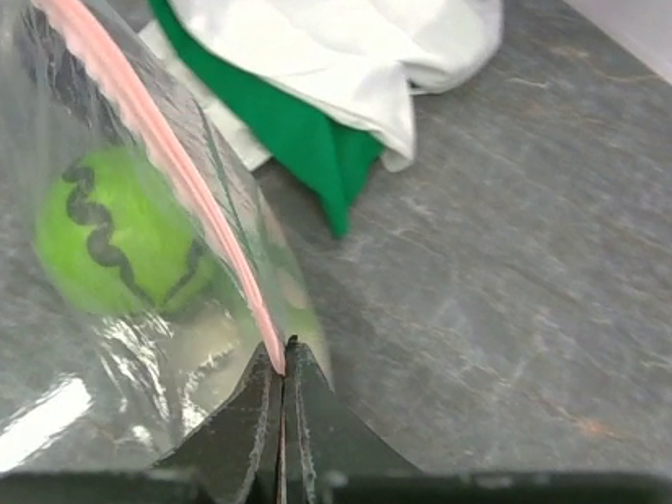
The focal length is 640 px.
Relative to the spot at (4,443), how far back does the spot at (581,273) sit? 135 millimeters.
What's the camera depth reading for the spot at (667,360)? 492 millimeters.
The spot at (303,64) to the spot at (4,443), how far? 327 millimeters.
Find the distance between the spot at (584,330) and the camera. 491 millimeters.
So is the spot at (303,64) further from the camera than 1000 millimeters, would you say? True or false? False.
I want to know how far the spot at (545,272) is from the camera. 508 millimeters.
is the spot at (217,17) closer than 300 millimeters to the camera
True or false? False.
